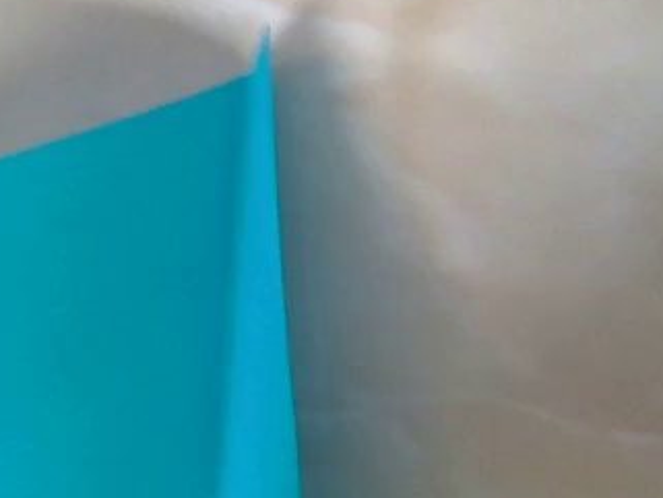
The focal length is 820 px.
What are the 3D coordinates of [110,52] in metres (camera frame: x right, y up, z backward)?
(-0.034, 0.030, -0.127)

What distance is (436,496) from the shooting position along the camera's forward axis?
103 mm

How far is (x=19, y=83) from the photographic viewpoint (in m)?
0.136

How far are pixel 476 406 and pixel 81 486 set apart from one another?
0.055 metres

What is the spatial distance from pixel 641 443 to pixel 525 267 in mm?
24

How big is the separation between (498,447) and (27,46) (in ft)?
0.320

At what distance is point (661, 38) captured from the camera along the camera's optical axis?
0.304ft

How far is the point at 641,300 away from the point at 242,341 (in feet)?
0.165

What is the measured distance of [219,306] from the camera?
0.363ft

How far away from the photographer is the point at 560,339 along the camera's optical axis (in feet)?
0.318

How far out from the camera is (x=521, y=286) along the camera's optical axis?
0.099 metres

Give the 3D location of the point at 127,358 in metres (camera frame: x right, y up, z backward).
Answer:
(-0.028, -0.015, -0.109)

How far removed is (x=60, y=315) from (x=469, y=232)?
5.5 centimetres

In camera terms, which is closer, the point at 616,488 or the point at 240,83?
the point at 616,488

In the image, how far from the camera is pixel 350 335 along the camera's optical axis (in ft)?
0.357

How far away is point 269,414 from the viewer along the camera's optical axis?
0.107 m

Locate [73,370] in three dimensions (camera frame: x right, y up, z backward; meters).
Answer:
(-0.035, -0.017, -0.108)

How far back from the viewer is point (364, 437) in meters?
0.108

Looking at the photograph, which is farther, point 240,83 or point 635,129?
point 240,83

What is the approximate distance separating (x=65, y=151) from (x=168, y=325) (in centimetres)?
2.7
